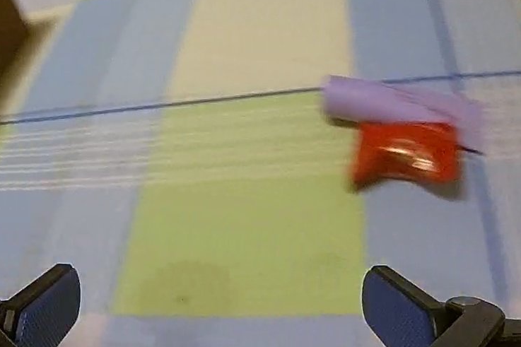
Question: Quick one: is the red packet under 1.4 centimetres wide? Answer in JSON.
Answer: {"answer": false}

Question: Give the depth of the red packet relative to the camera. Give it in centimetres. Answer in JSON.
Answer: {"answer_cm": 29.7}

